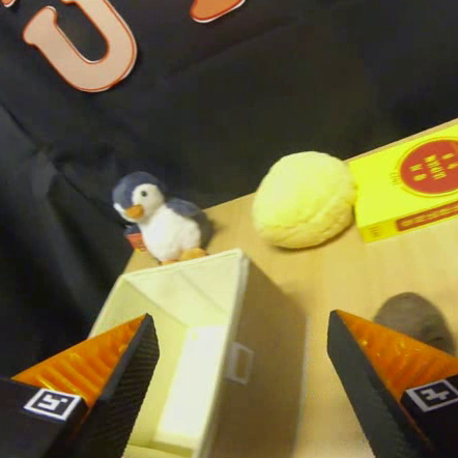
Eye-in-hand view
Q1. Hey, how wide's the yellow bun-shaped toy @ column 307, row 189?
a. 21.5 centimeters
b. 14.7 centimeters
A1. b. 14.7 centimeters

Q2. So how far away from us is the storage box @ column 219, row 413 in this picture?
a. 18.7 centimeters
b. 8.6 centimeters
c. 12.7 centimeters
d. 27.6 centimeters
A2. a. 18.7 centimeters

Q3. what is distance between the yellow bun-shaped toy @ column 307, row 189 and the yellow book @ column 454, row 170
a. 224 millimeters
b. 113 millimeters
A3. a. 224 millimeters

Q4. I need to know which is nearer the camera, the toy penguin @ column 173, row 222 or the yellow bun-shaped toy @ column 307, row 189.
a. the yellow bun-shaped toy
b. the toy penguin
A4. a. the yellow bun-shaped toy

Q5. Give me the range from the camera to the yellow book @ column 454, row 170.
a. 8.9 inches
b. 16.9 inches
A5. b. 16.9 inches

